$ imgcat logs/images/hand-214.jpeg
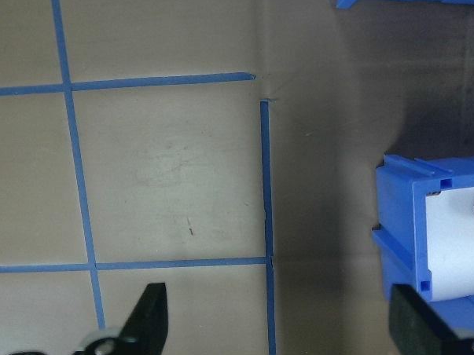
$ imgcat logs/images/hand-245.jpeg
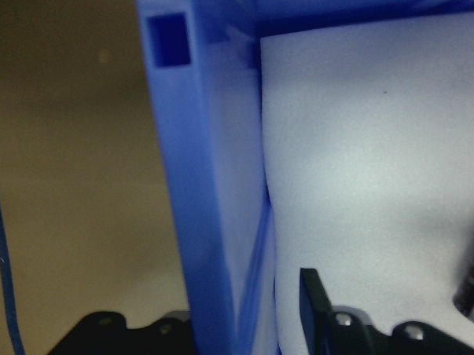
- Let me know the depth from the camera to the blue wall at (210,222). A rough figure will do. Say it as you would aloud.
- Three inches.
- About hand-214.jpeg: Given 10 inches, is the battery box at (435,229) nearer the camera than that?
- No.
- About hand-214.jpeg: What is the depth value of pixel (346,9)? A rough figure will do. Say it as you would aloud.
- Sixteen inches.
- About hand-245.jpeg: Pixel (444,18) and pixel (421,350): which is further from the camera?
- Pixel (444,18).
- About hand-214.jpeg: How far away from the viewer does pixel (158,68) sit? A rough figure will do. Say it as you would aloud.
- Seventeen inches.
